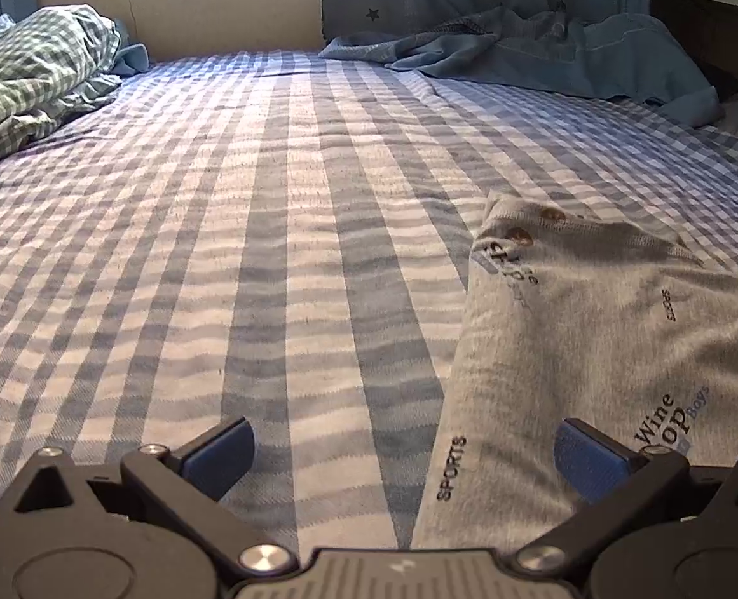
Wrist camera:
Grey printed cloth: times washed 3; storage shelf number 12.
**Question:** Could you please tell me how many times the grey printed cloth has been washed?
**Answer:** 3 times

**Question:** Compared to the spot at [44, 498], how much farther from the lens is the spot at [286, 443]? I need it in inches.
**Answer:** 3.9 inches.

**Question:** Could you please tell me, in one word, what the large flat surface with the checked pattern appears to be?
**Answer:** Bed

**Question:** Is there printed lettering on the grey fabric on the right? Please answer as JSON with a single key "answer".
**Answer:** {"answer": "yes"}

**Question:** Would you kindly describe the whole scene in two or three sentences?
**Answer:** A bed covered with a blue and white checked sheet stretches away from the camera, with a folded grey cloth item with printed lettering lying on the right. A green and white checked cloth is bunched up at the far left, and a blue cloth lies crumpled at the far right. The dark jaws of a gripper with blue pads reach in from the bottom edge.

